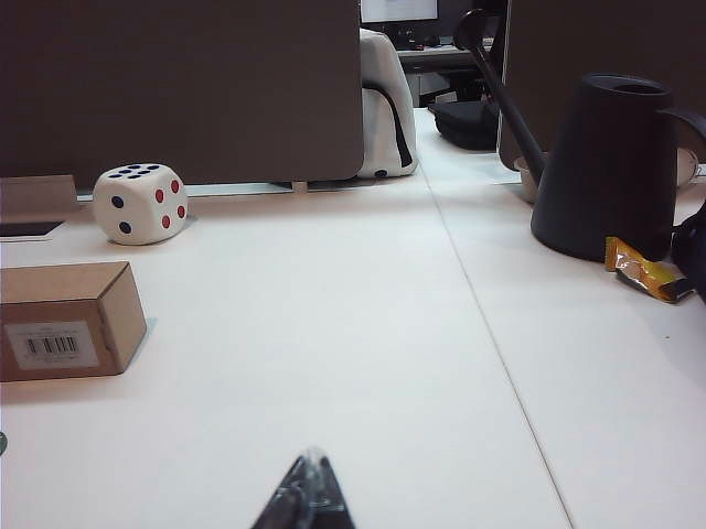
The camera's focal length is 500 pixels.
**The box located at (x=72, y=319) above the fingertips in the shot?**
Yes

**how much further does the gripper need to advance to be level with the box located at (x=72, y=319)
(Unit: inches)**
8.8 inches

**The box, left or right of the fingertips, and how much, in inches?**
Left by 8.0 inches

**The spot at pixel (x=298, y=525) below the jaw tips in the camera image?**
Yes

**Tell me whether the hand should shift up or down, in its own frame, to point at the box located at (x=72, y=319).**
Down

